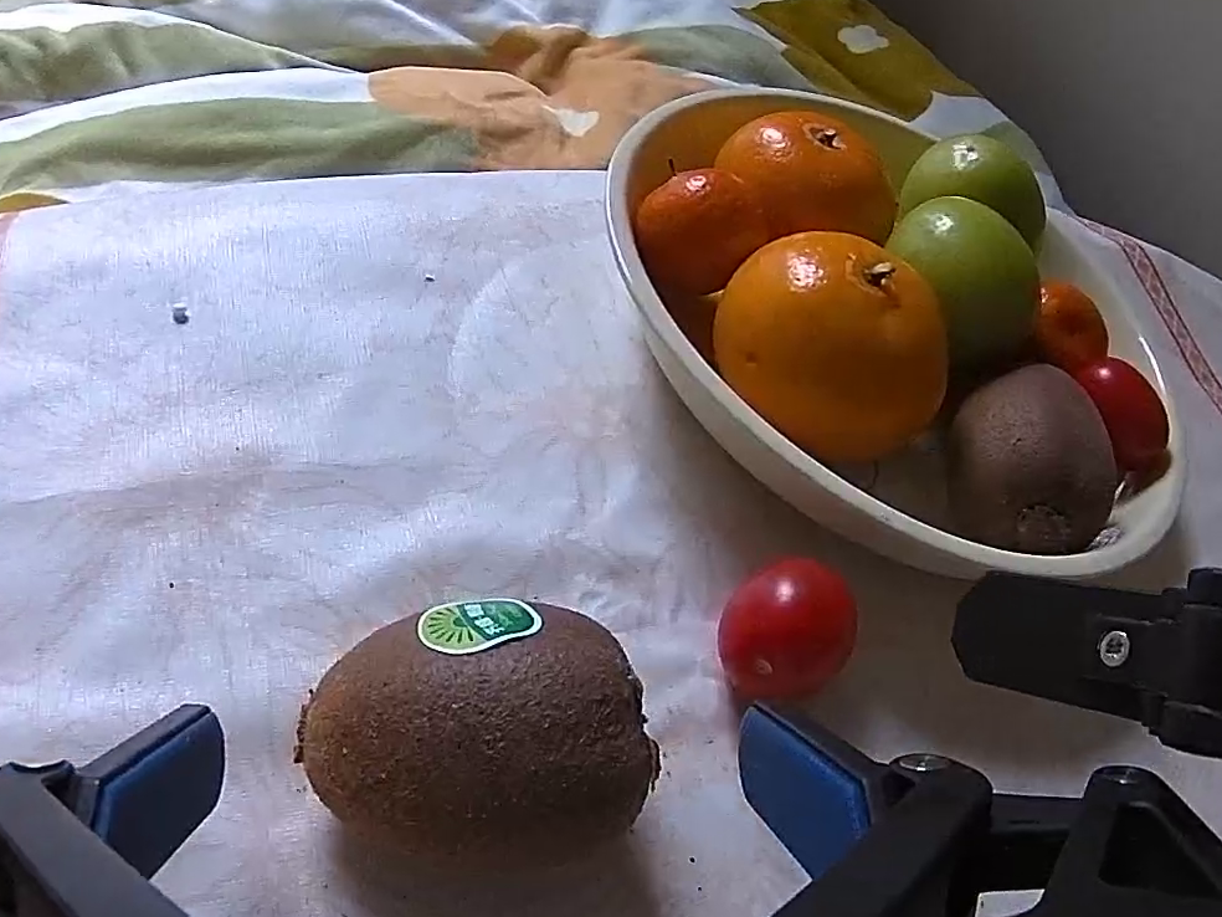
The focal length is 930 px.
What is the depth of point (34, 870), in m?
0.075
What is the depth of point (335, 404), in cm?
23.1
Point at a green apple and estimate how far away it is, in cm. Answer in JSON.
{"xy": [977, 168], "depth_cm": 25.9}
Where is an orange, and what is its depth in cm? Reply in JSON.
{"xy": [825, 336], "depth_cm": 20.3}
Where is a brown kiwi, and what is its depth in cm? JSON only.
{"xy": [514, 751], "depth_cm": 14.7}
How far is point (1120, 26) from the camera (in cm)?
73.0
